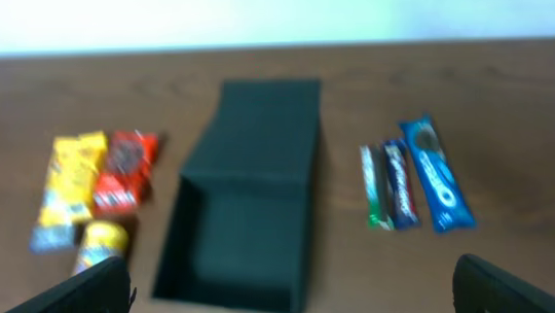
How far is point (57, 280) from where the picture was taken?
21.9 in
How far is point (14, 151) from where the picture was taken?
27.4 in
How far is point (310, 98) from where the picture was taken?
24.6 in
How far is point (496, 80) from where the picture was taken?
22.5 in
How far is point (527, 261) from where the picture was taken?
17.5 in
